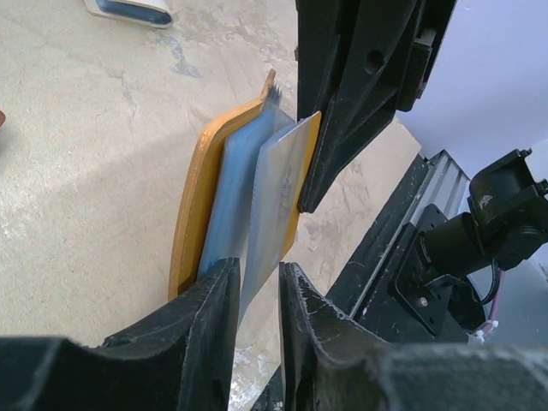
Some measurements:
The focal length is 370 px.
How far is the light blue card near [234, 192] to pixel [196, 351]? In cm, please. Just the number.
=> 5.8
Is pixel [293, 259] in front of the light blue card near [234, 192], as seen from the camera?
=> No
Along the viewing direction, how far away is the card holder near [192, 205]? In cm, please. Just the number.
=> 11.5
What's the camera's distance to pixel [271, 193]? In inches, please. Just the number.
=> 6.0
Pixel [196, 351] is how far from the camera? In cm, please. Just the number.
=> 8.0
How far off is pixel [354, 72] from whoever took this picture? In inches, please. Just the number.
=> 6.3
